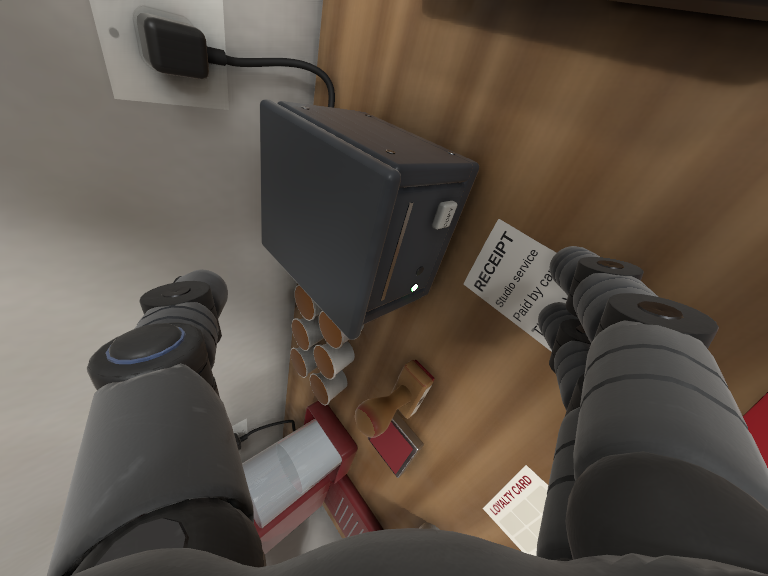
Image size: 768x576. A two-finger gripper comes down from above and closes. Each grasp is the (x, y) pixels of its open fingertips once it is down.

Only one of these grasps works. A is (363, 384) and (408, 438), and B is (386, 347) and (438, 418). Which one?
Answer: A

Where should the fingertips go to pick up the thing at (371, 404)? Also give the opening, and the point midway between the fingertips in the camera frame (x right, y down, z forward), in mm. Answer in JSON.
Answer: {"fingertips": [[367, 389], [404, 432]], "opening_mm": 51, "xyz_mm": [1, 113, 279]}

